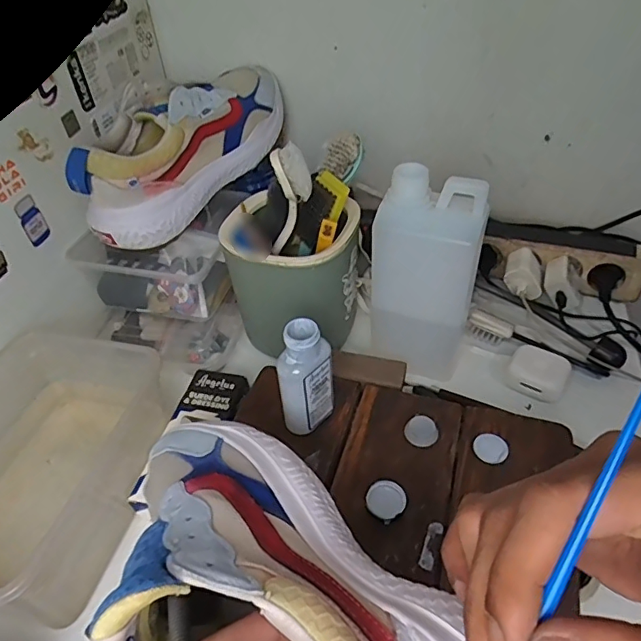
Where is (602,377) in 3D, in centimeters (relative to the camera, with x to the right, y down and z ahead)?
(28.1, 5.7, 50.5)

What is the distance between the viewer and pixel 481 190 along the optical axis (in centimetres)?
39.4

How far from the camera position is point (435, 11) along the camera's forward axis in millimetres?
553

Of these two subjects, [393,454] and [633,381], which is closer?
[393,454]

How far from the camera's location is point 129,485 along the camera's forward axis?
0.43 m

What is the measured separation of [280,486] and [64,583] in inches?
7.65

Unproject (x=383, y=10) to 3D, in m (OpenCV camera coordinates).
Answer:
(0.070, -0.344, 0.563)

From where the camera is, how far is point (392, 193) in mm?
414

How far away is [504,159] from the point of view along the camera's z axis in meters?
0.65

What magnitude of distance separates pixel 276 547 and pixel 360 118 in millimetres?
578

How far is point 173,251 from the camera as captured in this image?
57.0 cm

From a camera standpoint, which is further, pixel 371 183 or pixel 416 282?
pixel 371 183

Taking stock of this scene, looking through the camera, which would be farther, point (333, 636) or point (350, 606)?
point (350, 606)

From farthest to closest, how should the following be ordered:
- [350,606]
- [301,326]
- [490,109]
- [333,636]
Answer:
[490,109], [301,326], [350,606], [333,636]

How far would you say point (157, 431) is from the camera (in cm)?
45.9

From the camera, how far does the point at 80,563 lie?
0.37 meters

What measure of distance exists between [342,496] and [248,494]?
142 millimetres

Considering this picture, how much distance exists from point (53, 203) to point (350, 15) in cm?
38.8

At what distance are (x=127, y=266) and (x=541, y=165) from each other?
20.50 inches

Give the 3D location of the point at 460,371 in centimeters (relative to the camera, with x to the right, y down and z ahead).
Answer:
(14.6, 5.3, 53.0)

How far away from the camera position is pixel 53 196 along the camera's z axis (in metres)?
0.51

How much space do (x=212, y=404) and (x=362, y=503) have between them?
0.561 ft

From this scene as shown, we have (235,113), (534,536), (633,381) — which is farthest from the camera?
(235,113)
